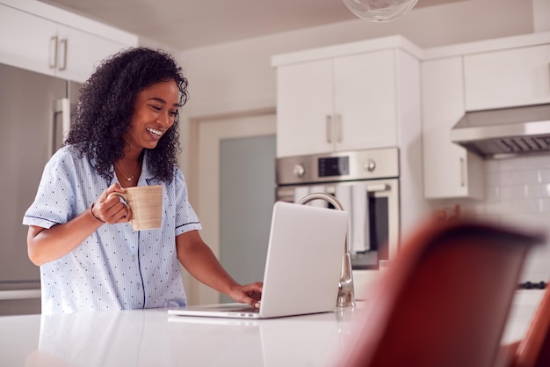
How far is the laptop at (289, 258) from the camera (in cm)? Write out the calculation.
Edge pixels: (168, 310), (332, 310)
Actual size: about 35.4 cm
Size in pixels = 332 - 168 = 164 px
Focal length: about 670 px
Depth = focal length * actual size / size in pixels = 670 * 35.4 / 164 = 144.6 cm
